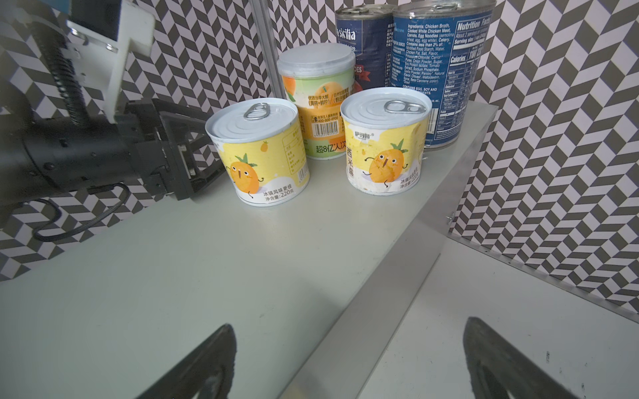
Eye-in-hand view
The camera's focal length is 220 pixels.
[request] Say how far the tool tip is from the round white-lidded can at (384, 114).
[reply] 156 millimetres.
